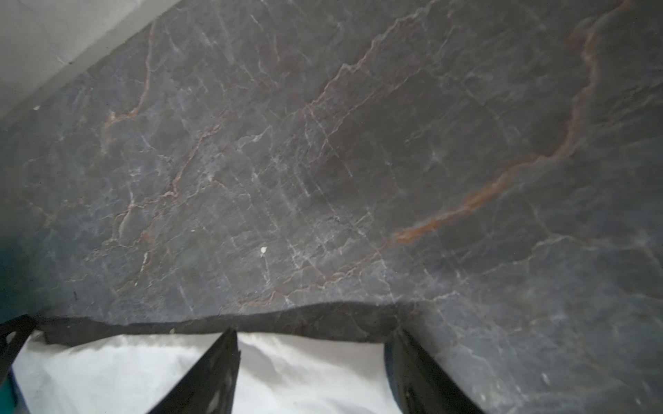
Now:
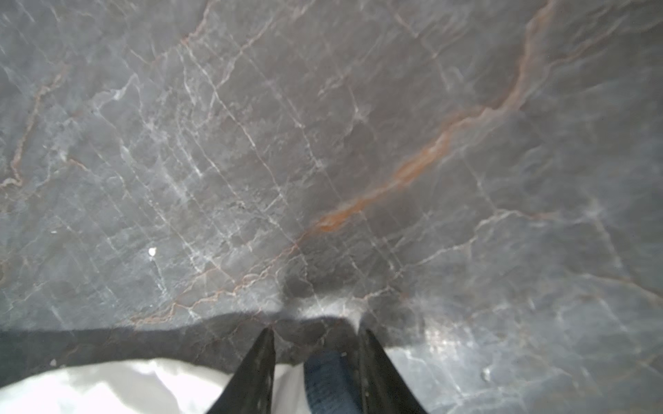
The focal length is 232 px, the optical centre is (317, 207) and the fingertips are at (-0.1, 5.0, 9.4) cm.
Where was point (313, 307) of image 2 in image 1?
[389, 303]
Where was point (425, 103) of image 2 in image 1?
[490, 151]
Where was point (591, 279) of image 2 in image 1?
[645, 299]
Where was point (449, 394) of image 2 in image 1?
[510, 394]
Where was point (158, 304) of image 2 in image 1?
[261, 291]
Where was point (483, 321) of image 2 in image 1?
[542, 328]
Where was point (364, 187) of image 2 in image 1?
[437, 210]
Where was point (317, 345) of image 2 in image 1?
[390, 337]
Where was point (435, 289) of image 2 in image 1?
[497, 297]
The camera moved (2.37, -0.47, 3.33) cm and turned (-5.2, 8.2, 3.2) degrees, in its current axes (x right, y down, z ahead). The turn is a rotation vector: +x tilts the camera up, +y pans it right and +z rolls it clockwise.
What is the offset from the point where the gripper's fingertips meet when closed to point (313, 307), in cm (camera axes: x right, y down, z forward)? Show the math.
Same point in image 1: (389, 303)
Lens distortion: small
With the camera's turn undone = (389, 303) rotated by (5.2, -8.2, -3.2) degrees = (357, 273)
Shift in x = 357 - 313 = 44 px
Pixels from centre = 357 - 317 = 40 px
Depth = (focal length * move right - pixels from centre * move ahead) / shift = (232 * 2.37 - 40 * 3.33) / 44 = (549.84 - 133.2) / 44 = 416.64 / 44 = 9.5 cm
Right of the camera ~ -0.2 cm
Down from the camera ~ 3.8 cm
Offset = (right, down, depth) - fingertips = (-0.2, 3.8, 9.5) - (-0.1, 5.0, 9.4) = (-0.1, -1.2, 0.1) cm
Is that point where the fingertips would close? maybe
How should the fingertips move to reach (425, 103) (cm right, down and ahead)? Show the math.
Same point in image 1: (490, 151)
Lens distortion: small
With the camera's turn undone = (490, 151) rotated by (5.2, -8.2, -3.2) degrees = (443, 126)
Shift in y = 126 - 103 = 23 px
Pixels from centre = 126 - 207 = -81 px
Depth = (focal length * move down - pixels from centre * move ahead) / shift = (232 * (-0.47) - (-81) * 3.33) / 23 = (-109.04 - (-269.73)) / 23 = 160.69 / 23 = 7.0 cm
Right of the camera ~ 3.3 cm
Down from the camera ~ -2.9 cm
Offset = (right, down, depth) - fingertips = (3.3, -2.9, 7.0) - (-0.1, 5.0, 9.4) = (3.4, -7.9, -2.4) cm
Is that point where the fingertips would close? no
